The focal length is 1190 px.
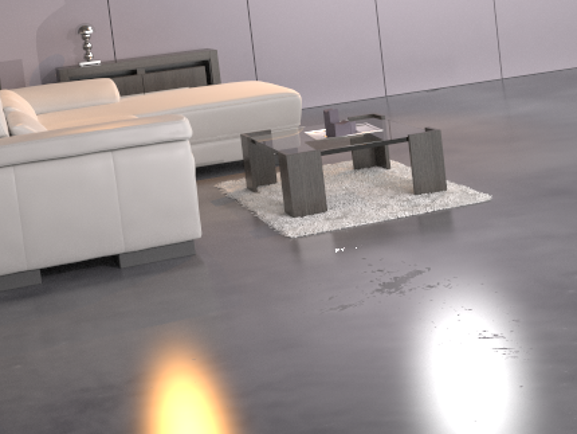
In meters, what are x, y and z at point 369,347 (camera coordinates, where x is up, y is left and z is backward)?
(-0.35, -0.22, -3.31)

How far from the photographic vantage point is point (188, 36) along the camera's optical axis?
28.7ft

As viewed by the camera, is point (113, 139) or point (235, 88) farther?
point (235, 88)

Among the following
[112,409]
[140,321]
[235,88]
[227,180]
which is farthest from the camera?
[235,88]

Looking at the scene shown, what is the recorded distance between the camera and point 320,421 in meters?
2.85

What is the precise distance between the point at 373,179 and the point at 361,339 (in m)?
2.37

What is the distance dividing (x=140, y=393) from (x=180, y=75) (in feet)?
17.5

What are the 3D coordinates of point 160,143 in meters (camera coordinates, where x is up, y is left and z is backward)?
(0.28, 0.48, -4.61)

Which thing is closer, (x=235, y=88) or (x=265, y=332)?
(x=265, y=332)

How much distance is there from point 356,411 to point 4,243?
2.04 m

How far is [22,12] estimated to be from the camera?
846 cm

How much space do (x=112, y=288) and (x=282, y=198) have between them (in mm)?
1360

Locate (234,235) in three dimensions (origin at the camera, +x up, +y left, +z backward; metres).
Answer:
(-0.07, 0.22, -4.95)

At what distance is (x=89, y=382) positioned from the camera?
3.38m

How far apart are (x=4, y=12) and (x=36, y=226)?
4.30 metres

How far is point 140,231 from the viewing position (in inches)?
182

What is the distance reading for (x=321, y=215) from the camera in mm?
5037

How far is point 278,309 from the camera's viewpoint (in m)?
3.80

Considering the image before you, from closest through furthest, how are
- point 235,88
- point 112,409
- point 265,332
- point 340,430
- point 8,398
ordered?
1. point 340,430
2. point 112,409
3. point 8,398
4. point 265,332
5. point 235,88

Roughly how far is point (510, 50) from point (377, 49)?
1.14 meters

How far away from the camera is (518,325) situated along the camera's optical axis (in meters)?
3.30

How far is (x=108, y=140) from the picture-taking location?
4.52 metres

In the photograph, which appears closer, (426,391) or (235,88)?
(426,391)
